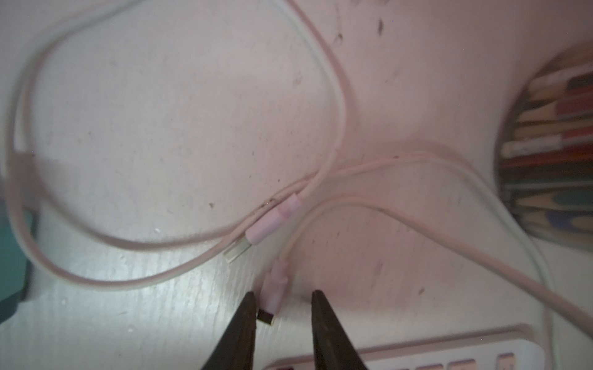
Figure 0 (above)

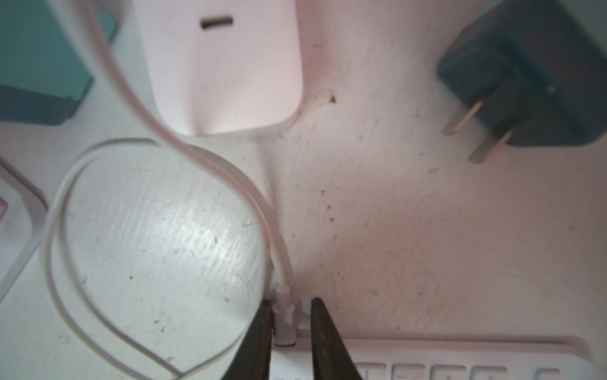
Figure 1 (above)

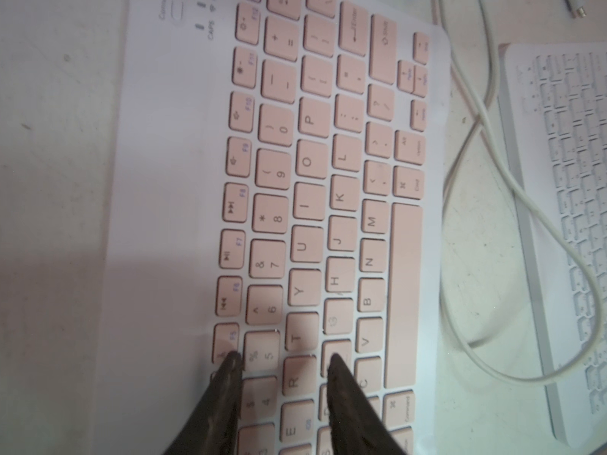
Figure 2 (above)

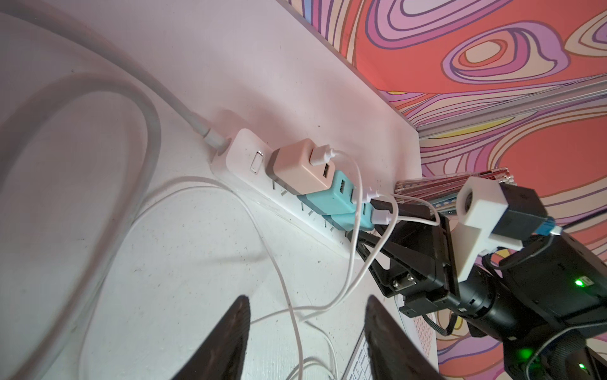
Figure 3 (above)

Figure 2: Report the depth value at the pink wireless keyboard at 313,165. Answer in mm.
About 103 millimetres.
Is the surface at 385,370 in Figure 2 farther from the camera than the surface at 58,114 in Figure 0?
Yes.
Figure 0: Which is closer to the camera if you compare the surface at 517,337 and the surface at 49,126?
The surface at 49,126.
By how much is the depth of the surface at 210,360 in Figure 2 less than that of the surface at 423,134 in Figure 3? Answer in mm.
631 millimetres.
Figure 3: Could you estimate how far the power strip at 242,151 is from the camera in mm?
About 170 millimetres.
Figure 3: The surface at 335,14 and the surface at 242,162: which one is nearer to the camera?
The surface at 242,162.
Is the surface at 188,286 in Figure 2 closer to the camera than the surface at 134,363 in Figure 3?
Yes.
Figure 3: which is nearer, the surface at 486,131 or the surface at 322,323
The surface at 322,323.
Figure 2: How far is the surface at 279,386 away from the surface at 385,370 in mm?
About 50 millimetres.
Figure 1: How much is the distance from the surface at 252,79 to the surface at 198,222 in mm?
About 61 millimetres.
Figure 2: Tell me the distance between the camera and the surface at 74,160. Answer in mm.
About 73 millimetres.
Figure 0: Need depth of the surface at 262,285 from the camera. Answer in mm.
About 95 millimetres.
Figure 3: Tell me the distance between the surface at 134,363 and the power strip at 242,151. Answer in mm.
About 145 millimetres.
